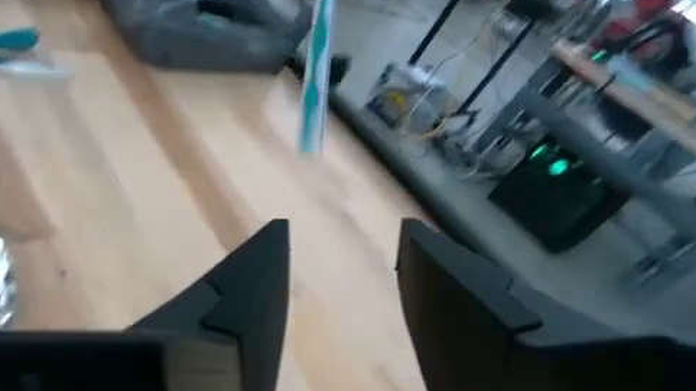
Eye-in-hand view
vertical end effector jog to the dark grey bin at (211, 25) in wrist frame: up: 1.8 cm
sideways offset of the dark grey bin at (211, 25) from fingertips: left: 9.7 cm
